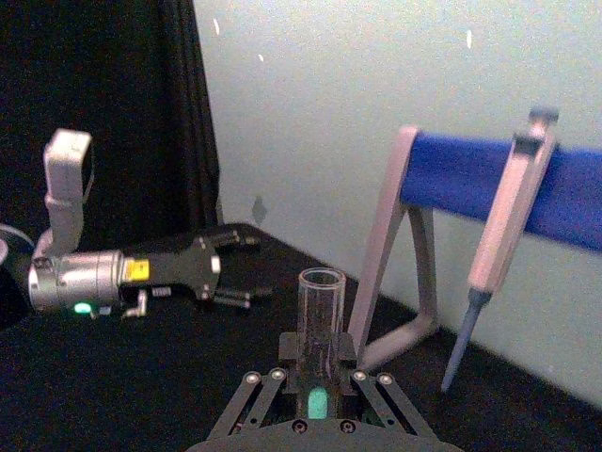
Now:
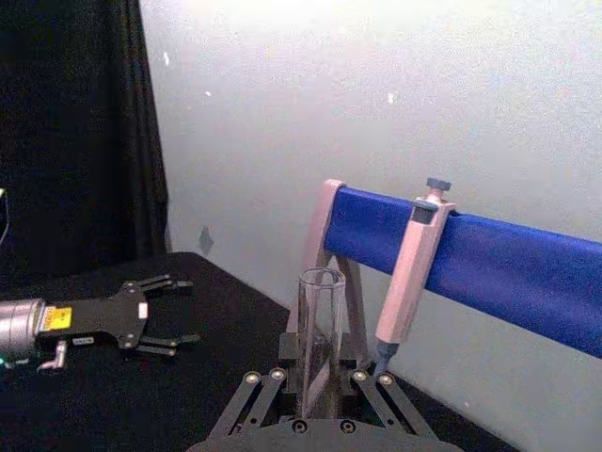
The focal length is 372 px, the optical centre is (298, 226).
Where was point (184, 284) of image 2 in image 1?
[252, 242]
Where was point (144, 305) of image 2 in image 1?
[216, 260]
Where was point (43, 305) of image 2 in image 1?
[123, 258]
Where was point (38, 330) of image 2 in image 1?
[120, 280]
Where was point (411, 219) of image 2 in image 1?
[511, 156]
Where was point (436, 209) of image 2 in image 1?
[543, 142]
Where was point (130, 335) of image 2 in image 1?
[205, 287]
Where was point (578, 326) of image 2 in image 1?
out of view
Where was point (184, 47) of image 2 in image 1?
[235, 10]
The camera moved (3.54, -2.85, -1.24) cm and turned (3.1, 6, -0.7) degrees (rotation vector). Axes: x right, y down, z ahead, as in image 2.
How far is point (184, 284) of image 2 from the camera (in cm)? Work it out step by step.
Match in image 1: (252, 242)
Lens distortion: small
Without the rotation = (252, 242) rotated by (-3.1, -6, 0.7) degrees = (211, 262)
Parallax in x = 211 − 184 = 27 px
Pixels from centre = 211 − 298 = -87 px
Depth = (focal length × move right − pixels from centre × move ahead) ÷ parallax = (372 × 3.54 − (-87) × (-1.24)) ÷ 27 = (1316.88 − 107.88) ÷ 27 = 1209 ÷ 27 = 44.8 cm
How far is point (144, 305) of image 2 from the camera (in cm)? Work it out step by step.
Match in image 1: (216, 260)
Lens distortion: small
Without the rotation = (216, 260) rotated by (-3.1, -6, 0.7) degrees = (173, 280)
Parallax in x = 173 − 144 = 29 px
Pixels from centre = 173 − 298 = -125 px
Depth = (focal length × move right − pixels from centre × move ahead) ÷ parallax = (372 × 3.54 − (-125) × (-1.24)) ÷ 29 = (1316.88 − 155) ÷ 29 = 1161.88 ÷ 29 = 40.1 cm
